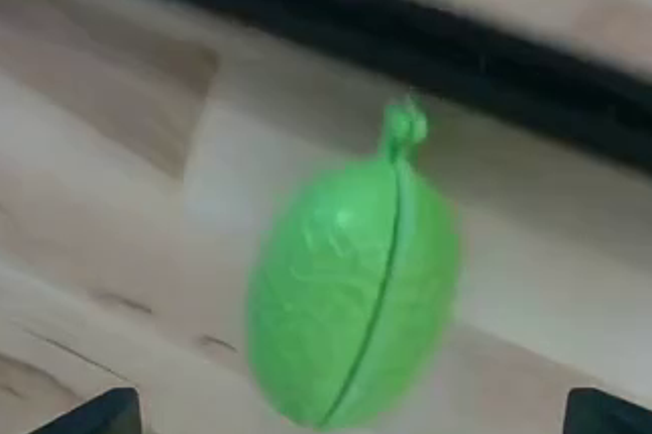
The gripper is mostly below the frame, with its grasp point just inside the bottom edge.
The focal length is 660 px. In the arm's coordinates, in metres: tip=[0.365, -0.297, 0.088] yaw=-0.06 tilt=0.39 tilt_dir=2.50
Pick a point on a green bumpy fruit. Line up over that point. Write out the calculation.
Green bumpy fruit: pixel (356, 273)
Going straight down, the gripper lands at: (421, 355)
Gap right in the picture ≈ -0.014 m
Gap up in the picture ≈ 0.020 m
Picture right, in the arm's axes = (cos(yaw), sin(yaw)) = (cos(-0.06), sin(-0.06)) = (0.998, -0.060)
Picture up, in the arm's axes = (-sin(yaw), cos(yaw)) = (0.060, 0.998)
Move = gap right * picture right + gap up * picture up = -0.014 * (0.998, -0.060) + 0.020 * (0.060, 0.998) = (-0.013, 0.021) m
Target = tip + move = (0.365, -0.297) + (-0.013, 0.021) = (0.352, -0.276) m
Length of the move = sqrt((-0.013)^2 + 0.021^2) = 0.025 m
Lined up to begin with (within 0.02 m)? 0.025 >= 0.02, so no
